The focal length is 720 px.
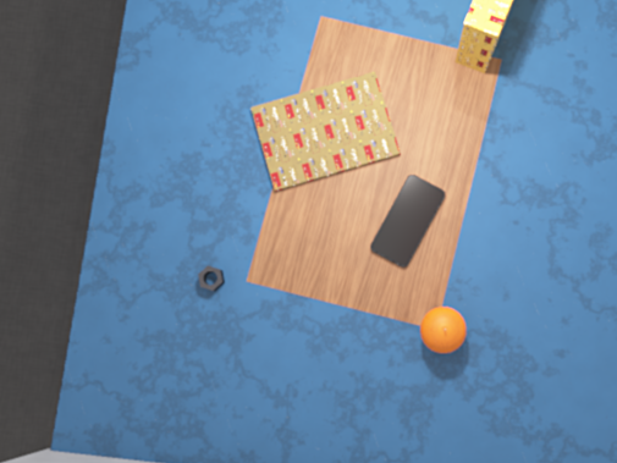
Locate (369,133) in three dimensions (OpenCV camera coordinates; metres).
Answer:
(0.109, -0.174, 1.289)

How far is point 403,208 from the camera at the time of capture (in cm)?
126.4

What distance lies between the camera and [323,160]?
4.235 ft

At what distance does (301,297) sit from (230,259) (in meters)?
0.142

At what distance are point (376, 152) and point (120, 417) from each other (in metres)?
0.635

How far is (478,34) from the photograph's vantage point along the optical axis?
3.811 ft

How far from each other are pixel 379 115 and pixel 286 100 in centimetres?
16.9

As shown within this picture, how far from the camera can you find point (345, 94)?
130.6 centimetres

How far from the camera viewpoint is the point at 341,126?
1.297 m

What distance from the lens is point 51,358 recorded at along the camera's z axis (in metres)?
1.923

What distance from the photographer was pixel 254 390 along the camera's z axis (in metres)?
1.252

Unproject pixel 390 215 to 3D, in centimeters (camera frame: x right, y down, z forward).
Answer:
(14.3, -2.8, 126.5)

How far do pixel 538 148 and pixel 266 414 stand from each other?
66.6 centimetres

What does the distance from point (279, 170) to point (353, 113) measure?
0.168m

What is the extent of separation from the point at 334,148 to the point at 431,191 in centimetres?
19.0

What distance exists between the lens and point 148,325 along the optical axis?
1290 mm

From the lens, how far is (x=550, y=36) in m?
1.293

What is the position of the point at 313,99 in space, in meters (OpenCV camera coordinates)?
(0.009, -0.237, 1.311)
